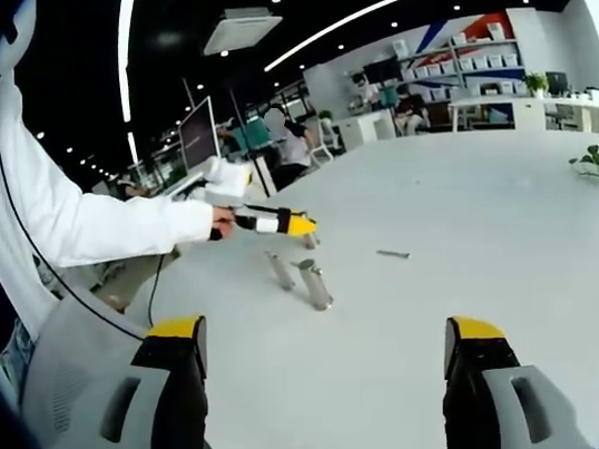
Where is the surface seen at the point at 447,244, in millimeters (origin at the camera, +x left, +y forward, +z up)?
(-201, 278, -29)

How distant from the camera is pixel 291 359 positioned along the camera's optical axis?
0.218 m

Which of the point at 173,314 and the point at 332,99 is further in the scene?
the point at 332,99

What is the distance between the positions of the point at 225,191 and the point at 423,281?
0.295m

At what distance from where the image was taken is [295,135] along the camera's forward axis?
239.5cm

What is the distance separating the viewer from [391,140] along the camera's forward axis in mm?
1016

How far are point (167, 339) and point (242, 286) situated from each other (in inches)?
11.70

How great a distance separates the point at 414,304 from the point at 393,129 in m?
4.233

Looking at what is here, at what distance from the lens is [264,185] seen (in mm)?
2113

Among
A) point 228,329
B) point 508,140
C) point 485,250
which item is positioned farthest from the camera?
point 508,140

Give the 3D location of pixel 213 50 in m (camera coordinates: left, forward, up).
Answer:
(1.382, 2.720, 2.635)

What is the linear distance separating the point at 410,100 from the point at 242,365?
17.600ft

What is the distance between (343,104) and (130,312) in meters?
5.533

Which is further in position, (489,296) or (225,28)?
(225,28)

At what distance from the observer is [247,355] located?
23.8cm

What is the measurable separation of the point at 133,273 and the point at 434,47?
23.291 ft

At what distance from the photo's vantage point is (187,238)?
32.7 centimetres

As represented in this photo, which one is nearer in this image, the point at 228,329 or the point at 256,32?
the point at 228,329

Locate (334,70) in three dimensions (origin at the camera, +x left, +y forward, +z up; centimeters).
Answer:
(-77.2, 463.1, 358.7)

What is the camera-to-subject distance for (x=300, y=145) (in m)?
2.444

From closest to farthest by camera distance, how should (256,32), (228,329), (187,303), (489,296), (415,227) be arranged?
(489,296) → (228,329) → (415,227) → (187,303) → (256,32)

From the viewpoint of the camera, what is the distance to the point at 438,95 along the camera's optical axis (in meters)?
3.998

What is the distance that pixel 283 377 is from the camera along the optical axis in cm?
19.9
